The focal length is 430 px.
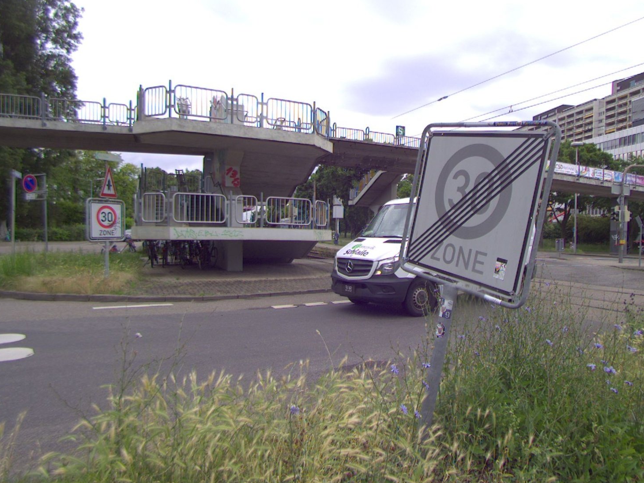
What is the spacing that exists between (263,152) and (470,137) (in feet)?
44.3

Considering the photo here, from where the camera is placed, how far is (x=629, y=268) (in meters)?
17.4

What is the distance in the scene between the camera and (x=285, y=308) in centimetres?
833

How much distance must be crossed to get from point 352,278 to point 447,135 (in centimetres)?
625

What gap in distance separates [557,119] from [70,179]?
87036mm

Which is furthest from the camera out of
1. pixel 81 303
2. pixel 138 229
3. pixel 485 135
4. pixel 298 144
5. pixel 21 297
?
pixel 298 144

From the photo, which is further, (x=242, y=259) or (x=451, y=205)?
(x=242, y=259)

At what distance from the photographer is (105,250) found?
733 inches

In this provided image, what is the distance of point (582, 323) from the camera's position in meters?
6.93

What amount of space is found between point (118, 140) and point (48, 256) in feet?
30.1

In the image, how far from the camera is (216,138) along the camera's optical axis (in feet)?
44.6

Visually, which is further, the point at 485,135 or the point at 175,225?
the point at 175,225

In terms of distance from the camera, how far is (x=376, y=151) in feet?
79.5

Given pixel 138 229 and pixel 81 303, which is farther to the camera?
pixel 138 229

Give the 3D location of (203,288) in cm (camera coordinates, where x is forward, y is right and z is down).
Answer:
(1051, -276, 106)

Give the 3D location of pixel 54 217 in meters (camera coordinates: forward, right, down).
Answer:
(47.31, -27.57, -2.39)

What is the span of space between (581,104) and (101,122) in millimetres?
20748

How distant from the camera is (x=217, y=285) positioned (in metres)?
11.0

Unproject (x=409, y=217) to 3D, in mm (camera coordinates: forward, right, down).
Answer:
(2707, 556, -146)

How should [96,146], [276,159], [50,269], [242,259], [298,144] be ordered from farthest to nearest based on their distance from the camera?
[96,146]
[242,259]
[276,159]
[298,144]
[50,269]

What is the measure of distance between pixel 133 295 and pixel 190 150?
14236mm

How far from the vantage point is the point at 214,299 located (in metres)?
9.68

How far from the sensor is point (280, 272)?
45.7ft
